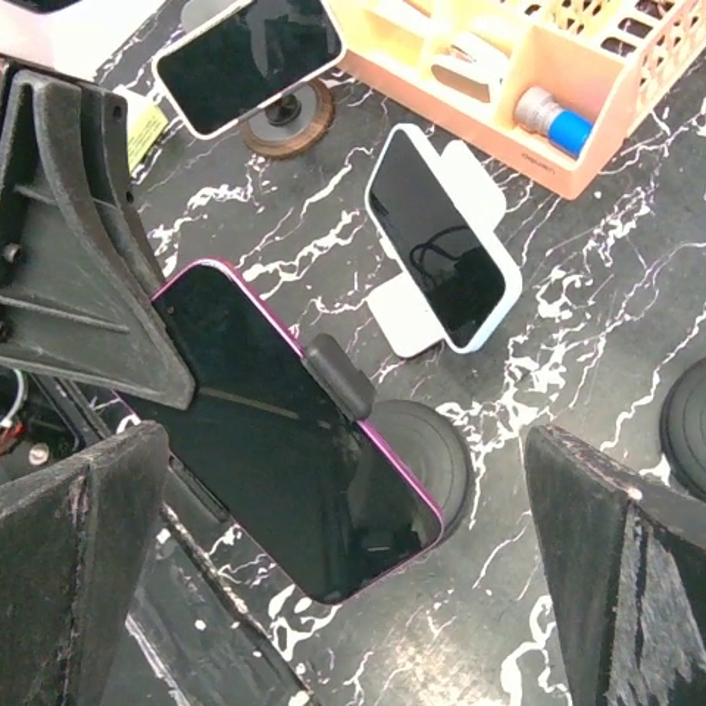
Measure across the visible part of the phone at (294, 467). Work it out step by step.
True size: about 13.8 cm
Opposite edges: (154, 308), (387, 573)
Apparent size = sqrt((387 - 154)^2 + (573 - 308)^2) = 353 px
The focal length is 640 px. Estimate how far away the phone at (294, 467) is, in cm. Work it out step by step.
Depth = focal length * true size / apparent size = 640 * 13.8 / 353 = 25.0 cm
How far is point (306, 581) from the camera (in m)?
0.262
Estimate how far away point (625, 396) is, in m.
0.442
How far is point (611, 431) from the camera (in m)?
0.437
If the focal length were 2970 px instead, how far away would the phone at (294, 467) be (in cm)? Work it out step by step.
Depth = focal length * true size / apparent size = 2970 * 13.8 / 353 = 116.1 cm
